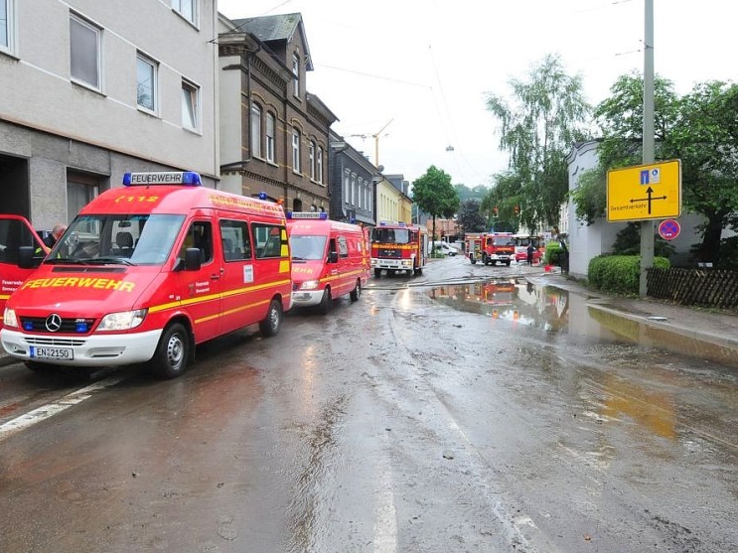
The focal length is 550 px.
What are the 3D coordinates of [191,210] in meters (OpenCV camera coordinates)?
(-2.42, -0.89, 7.48)

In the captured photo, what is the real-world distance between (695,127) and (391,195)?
1758 inches

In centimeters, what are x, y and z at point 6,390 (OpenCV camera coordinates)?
(-415, 131, 629)

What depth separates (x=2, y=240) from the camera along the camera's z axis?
7867 mm

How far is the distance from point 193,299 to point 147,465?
326 centimetres

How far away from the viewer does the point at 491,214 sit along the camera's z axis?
43.9m

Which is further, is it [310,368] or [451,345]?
[451,345]

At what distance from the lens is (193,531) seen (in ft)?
10.6

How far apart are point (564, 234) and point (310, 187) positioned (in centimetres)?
2230

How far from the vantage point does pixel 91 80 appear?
12.7m

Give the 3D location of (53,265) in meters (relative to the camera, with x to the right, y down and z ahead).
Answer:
(-3.91, -0.14, 6.79)

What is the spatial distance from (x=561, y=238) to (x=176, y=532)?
39.5 meters

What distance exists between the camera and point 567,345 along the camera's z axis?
32.3ft

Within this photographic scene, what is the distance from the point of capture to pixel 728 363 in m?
8.55

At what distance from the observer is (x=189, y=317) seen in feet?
23.2

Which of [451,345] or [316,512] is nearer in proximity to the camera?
[316,512]

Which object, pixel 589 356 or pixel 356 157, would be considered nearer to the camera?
pixel 589 356

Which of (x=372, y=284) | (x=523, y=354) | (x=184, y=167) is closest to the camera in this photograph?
(x=523, y=354)

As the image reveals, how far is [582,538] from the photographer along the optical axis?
3.20 m

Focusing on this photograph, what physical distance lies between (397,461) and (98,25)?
42.0ft

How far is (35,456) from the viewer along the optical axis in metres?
4.35

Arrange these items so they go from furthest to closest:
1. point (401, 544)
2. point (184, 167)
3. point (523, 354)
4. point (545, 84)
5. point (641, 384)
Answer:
point (545, 84) → point (184, 167) → point (523, 354) → point (641, 384) → point (401, 544)

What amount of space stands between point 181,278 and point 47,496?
3.58m
